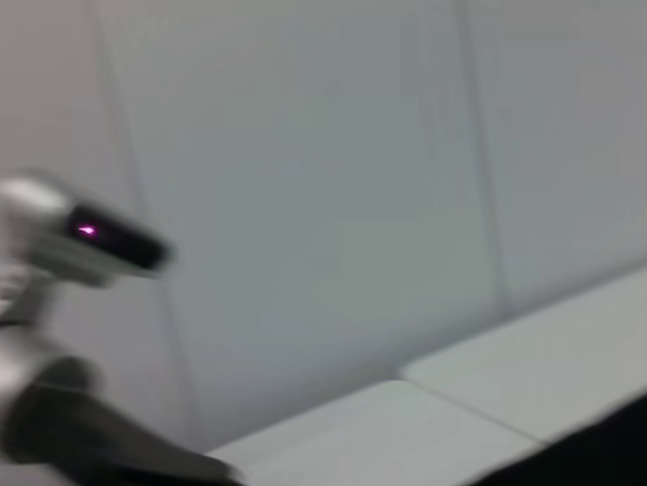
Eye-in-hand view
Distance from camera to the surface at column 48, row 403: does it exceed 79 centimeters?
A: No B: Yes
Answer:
A
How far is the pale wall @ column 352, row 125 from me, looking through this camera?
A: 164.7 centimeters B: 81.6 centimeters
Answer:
B
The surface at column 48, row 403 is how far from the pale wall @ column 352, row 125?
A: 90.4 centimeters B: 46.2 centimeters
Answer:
B
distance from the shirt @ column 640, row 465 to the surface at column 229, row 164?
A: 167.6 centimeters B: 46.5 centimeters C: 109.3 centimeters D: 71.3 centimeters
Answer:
B
